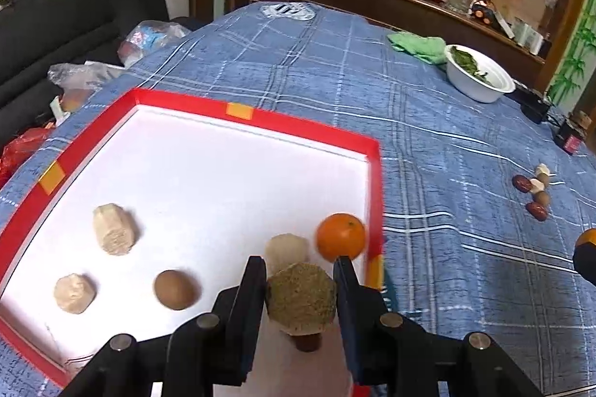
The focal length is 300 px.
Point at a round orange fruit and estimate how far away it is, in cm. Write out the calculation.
Position in the image: (341, 234)
Edges: (315, 239), (365, 233)
Size in the image = √((365 - 315)² + (239 - 233)²) = 50 px
Physical size ≈ 3.1 cm
Depth = focal length · physical size / size in the image = 300 · 3.1 / 50 = 18.6 cm
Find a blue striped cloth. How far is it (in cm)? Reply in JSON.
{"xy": [469, 260], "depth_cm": 20.9}
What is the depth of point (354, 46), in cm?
47.7
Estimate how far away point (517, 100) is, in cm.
46.4
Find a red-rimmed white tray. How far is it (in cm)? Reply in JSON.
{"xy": [210, 178], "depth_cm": 22.5}
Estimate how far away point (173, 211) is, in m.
0.198
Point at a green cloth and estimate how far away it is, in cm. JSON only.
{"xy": [428, 50], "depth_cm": 50.9}
